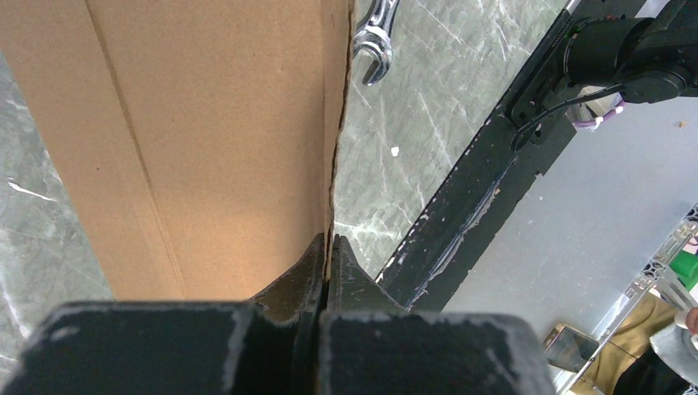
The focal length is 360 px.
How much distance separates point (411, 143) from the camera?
1.146 ft

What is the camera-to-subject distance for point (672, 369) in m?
1.013

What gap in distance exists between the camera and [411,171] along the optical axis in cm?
36.1

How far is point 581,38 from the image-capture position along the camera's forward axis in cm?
34.8

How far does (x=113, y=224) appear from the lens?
0.845ft

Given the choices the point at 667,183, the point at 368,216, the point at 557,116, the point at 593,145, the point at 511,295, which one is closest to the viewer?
the point at 368,216

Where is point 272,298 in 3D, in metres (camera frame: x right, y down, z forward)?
(-0.017, 0.022, 0.081)

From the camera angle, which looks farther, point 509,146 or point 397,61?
point 509,146

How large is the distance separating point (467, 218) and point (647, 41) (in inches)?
8.78

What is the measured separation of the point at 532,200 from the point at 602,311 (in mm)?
350

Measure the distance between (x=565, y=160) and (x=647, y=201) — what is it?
232 millimetres

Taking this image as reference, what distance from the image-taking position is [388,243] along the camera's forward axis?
0.384 m

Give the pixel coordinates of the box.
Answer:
[207,123]

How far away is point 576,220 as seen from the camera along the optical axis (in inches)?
19.54

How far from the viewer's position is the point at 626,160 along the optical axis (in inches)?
19.34

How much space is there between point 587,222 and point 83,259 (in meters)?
0.601

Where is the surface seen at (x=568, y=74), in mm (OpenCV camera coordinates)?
(231, -131, 369)

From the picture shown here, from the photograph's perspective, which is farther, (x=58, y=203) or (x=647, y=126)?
(x=647, y=126)
